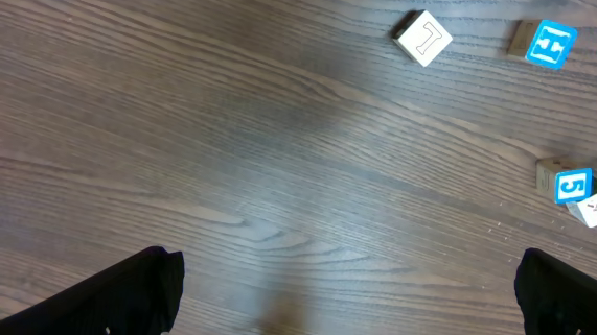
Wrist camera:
If the camera turned away from the white cube located at [423, 38] by mistake, from which edge of the view would the white cube located at [423, 38] leave, right or left? right
Suppose the white cube located at [423, 38] gets packed so it sits right over the bright blue printed cube located at [545, 39]. In the photo, does the white cube located at [423, 38] move right or left? right
